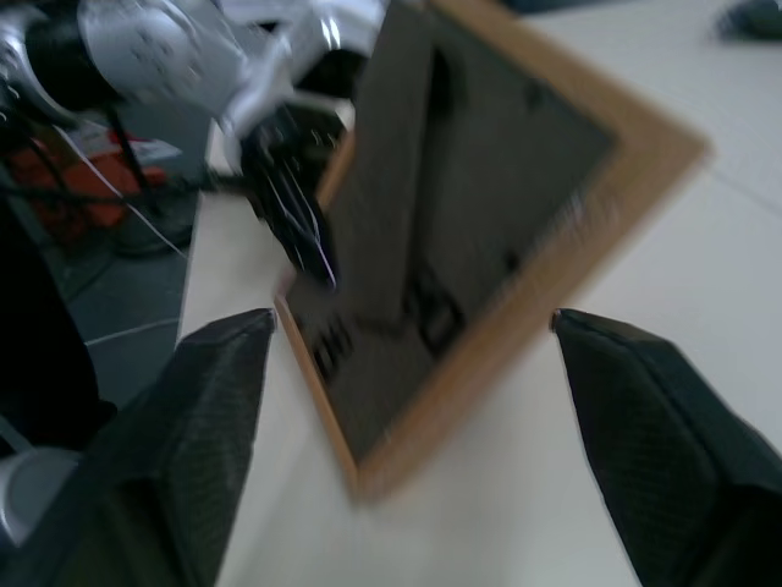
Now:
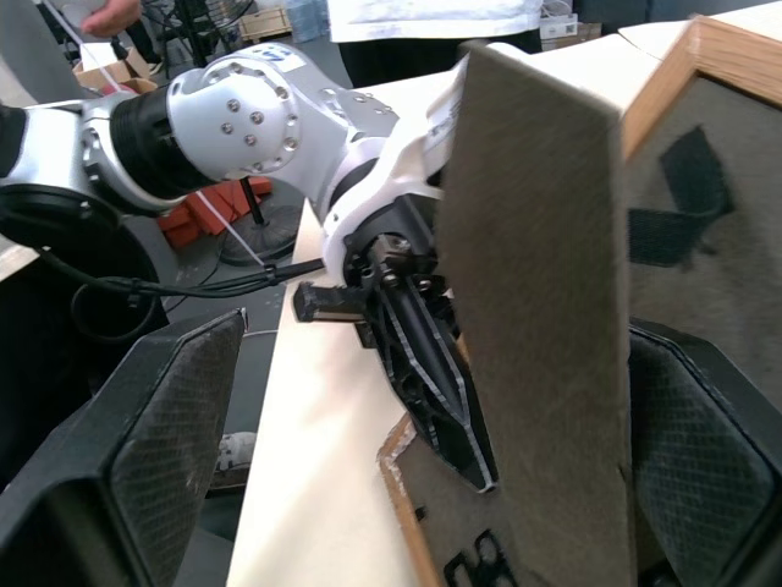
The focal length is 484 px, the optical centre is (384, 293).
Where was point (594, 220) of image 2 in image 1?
moved
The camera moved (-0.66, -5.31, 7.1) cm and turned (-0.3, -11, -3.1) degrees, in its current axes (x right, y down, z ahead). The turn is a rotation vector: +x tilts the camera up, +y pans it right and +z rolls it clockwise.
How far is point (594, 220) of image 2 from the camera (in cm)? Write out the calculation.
Same point in image 1: it moved, so can't triangulate
Estimated depth ≈ 6.2 cm
